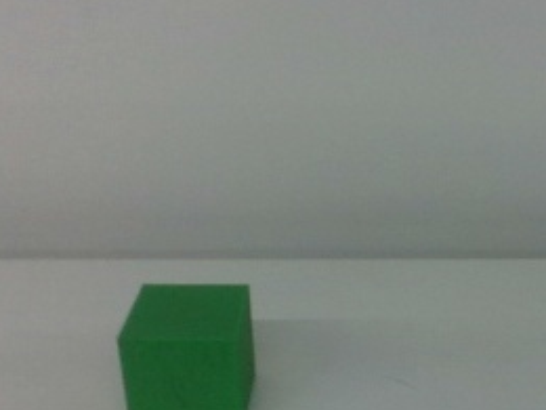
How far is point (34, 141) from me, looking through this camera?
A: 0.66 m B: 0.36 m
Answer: A
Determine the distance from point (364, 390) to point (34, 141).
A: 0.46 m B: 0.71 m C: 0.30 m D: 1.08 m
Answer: C
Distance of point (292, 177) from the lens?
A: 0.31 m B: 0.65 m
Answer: B
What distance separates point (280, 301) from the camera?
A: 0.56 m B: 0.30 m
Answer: A
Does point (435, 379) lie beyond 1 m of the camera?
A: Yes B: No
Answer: B
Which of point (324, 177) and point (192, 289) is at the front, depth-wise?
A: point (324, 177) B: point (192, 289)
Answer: B
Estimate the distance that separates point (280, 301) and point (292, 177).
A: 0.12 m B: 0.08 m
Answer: A
